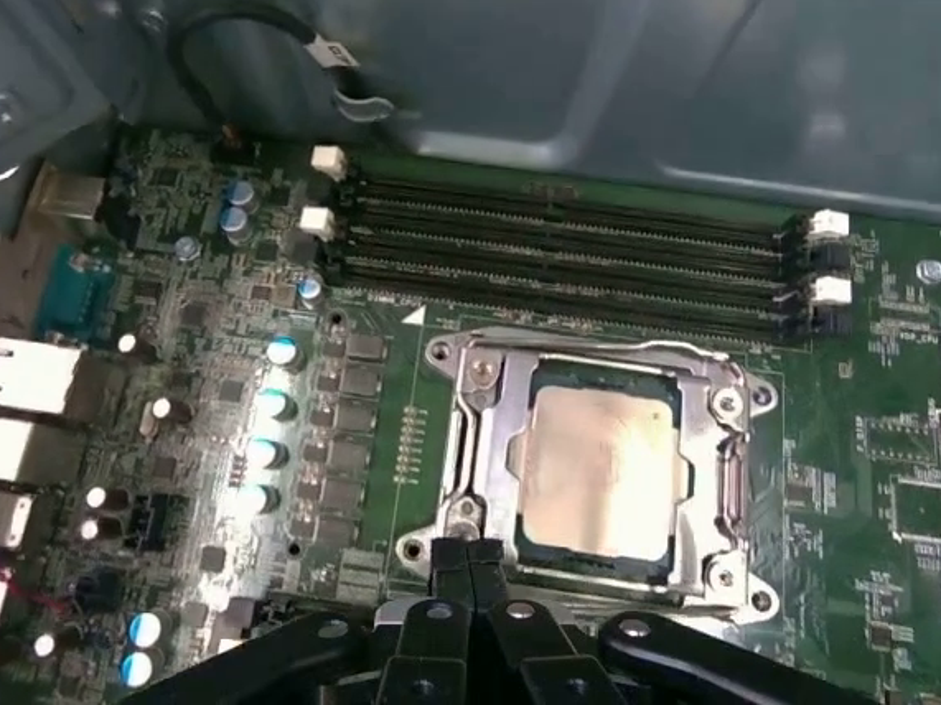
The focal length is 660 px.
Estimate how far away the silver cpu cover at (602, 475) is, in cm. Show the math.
Physical size ≈ 6.9 cm
Edge pixels: (585, 594), (621, 345)
Size in pixels = sqrt((621 - 585)^2 + (594 - 345)^2) = 252 px
Depth = focal length * physical size / size in pixels = 660 * 6.9 / 252 = 18.1 cm
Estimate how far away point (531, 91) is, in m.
0.18
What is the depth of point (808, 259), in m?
0.19
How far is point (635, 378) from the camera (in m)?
0.19
